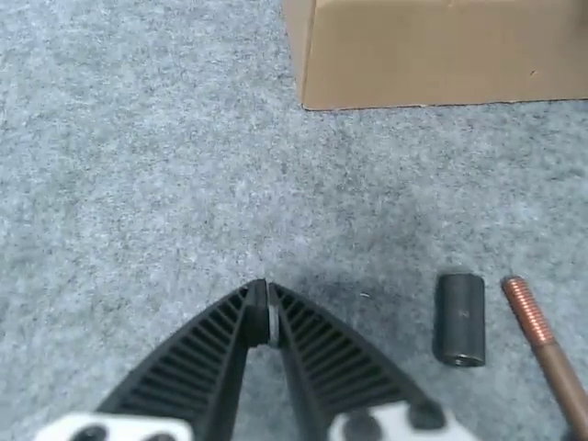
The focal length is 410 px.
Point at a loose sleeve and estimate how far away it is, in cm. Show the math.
Pixel: (457, 318)
Endpoints: (459, 273), (459, 367)
Size in pixels = 367 - 273 = 94 px
Actual size ~ 3.6 cm
Distance from the camera = focal length * actual size / size in pixels = 410 * 3.6 / 94 = 15.7 cm
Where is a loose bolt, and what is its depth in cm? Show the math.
Pixel: (548, 344)
Endpoints: (538, 363), (562, 351)
Size in pixels = sqrt((562 - 538)**2 + (363 - 351)**2) = 27 px
Actual size ~ 1.0 cm
Distance from the camera = focal length * actual size / size in pixels = 410 * 1.0 / 27 = 15.2 cm
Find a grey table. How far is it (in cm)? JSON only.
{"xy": [139, 165], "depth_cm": 20.0}
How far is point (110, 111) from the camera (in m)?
0.213
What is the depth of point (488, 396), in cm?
16.3
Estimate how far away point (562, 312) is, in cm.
18.0
